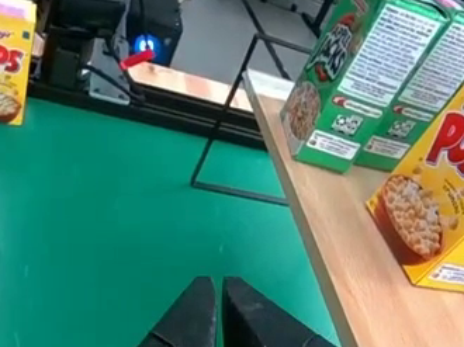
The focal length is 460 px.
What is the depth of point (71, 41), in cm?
51.7
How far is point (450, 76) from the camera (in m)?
0.308
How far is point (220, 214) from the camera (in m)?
0.504
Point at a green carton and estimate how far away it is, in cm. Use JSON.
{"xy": [380, 30], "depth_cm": 28.0}
